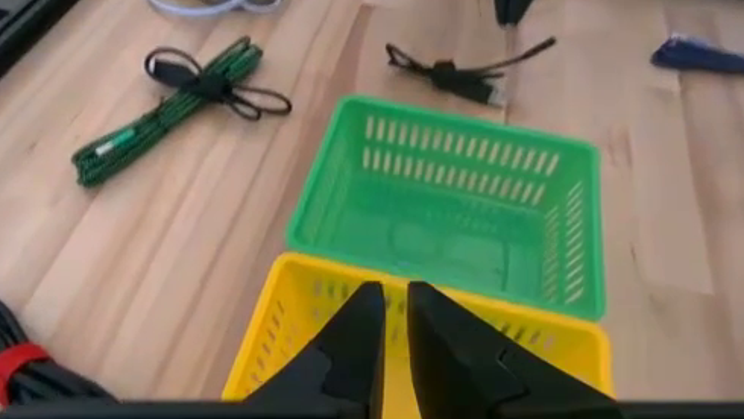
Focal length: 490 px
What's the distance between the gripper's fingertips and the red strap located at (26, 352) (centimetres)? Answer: 21.3 centimetres
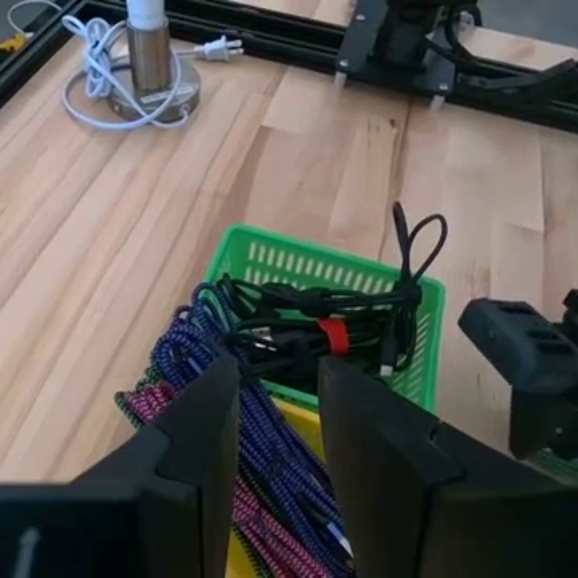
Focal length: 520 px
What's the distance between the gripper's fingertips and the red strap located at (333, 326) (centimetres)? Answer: 23.2 centimetres
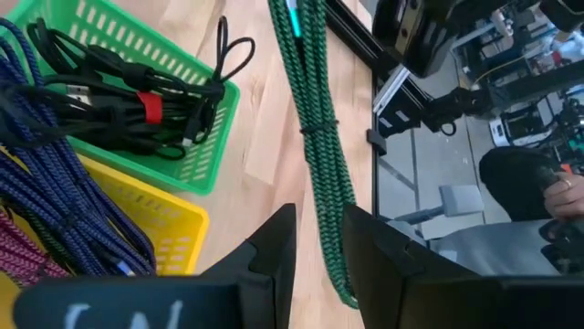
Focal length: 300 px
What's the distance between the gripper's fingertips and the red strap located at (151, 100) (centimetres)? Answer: 18.6 centimetres
